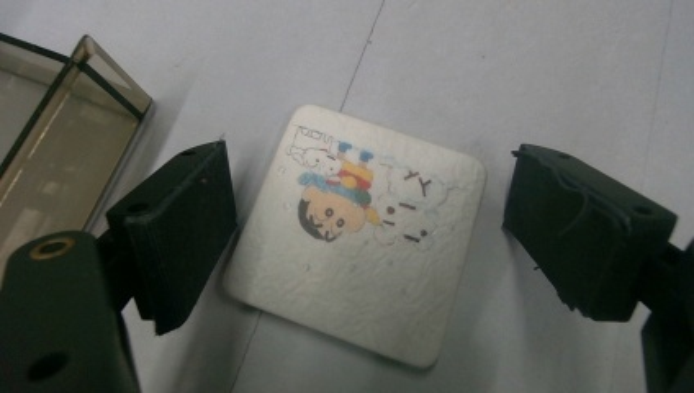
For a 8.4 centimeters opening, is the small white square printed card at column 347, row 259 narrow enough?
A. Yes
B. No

A

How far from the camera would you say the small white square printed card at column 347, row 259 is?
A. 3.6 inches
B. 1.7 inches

A

